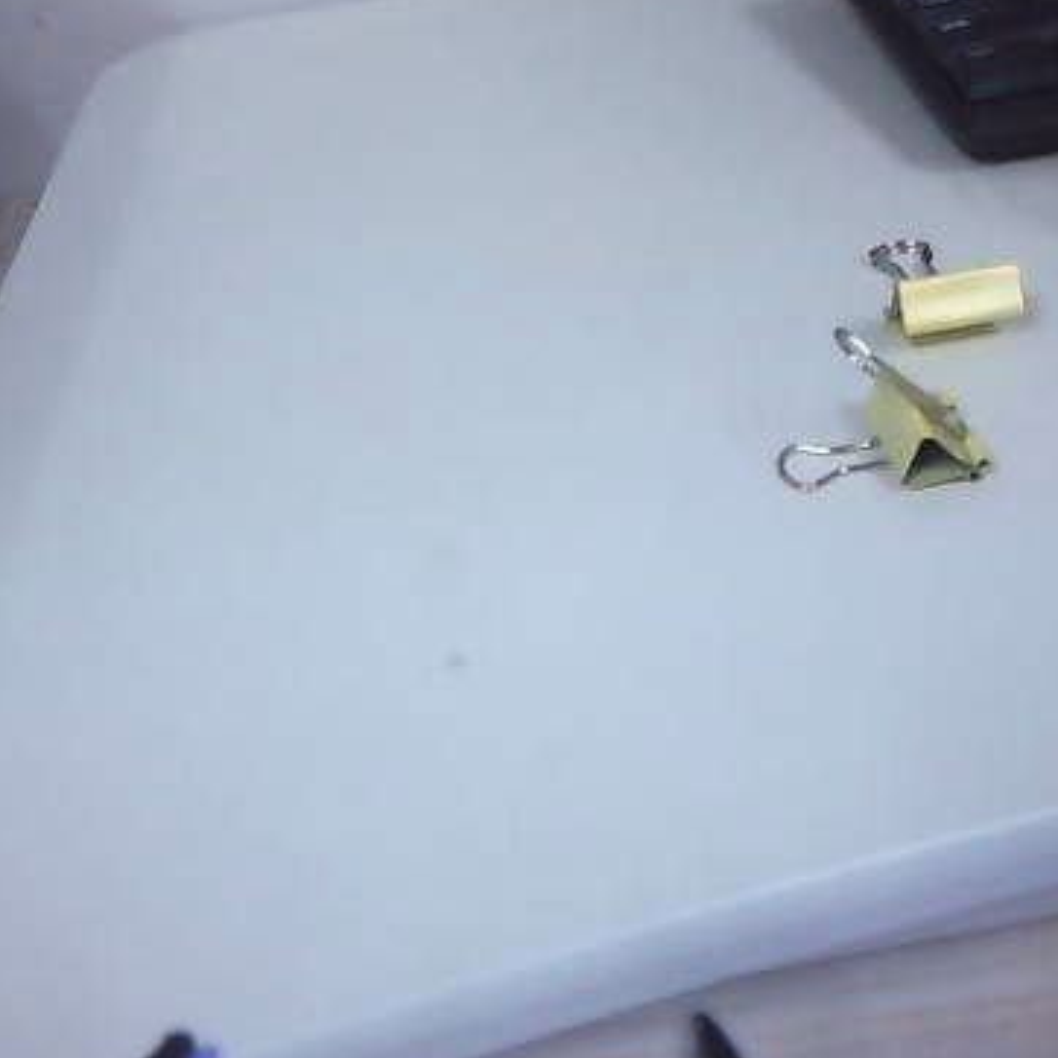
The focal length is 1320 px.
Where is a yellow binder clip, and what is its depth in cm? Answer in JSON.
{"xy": [936, 305], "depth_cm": 28.3}
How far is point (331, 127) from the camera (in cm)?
42.9
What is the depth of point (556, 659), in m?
0.230
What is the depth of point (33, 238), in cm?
39.6
